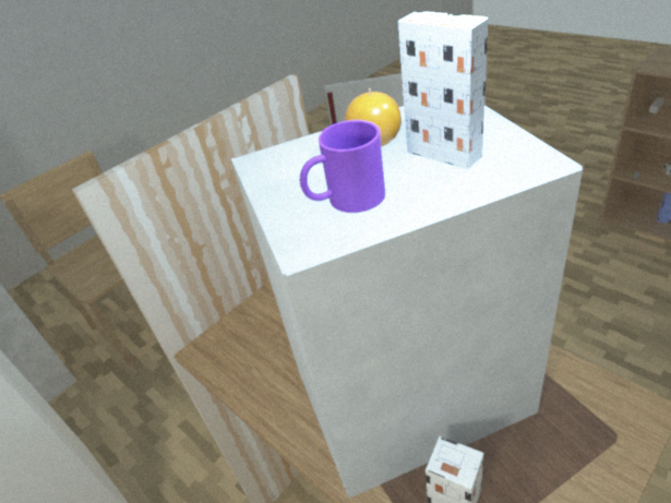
Measured from the camera, the farther of the box seen at (444, 85) and point (422, 468) is point (422, 468).
Between point (568, 496) and the mug seen at (349, 167), the nearer to the camera turns out to be the mug seen at (349, 167).
For point (409, 134) versus point (444, 223), the deeper object is point (409, 134).
